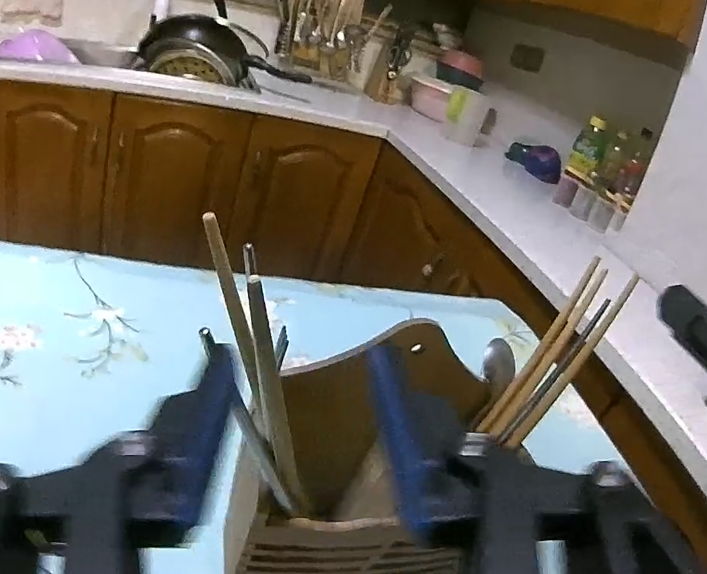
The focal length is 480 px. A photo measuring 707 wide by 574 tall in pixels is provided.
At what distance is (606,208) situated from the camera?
38.38 inches

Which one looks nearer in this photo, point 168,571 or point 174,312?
point 168,571

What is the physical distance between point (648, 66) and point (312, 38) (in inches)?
40.54

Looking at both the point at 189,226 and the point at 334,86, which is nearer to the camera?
the point at 189,226

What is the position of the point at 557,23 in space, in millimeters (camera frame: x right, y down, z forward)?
(663, -790, 1226)

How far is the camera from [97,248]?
1.19 meters

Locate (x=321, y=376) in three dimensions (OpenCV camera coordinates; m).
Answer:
(-0.015, 0.043, 0.225)

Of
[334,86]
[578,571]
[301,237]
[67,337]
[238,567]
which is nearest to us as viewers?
[578,571]

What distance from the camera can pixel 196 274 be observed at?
0.51 meters

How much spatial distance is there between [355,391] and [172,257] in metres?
1.17

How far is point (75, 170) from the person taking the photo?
104.7 cm

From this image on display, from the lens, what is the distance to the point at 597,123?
44.53 inches

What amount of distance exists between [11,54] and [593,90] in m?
1.68

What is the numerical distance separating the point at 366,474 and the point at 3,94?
3.916ft

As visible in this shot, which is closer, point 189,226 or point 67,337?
point 67,337

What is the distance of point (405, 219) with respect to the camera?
1.12 metres

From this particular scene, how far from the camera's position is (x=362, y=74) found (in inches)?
59.78

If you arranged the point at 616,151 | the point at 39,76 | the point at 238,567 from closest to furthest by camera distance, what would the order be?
the point at 238,567 < the point at 39,76 < the point at 616,151

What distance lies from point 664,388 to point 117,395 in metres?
0.60

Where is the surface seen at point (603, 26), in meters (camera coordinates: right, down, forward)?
(0.654, -0.624, 0.953)

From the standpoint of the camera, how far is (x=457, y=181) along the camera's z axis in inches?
38.16

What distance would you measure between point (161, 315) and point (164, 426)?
14.89 inches

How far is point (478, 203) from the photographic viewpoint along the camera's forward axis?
88.3 cm
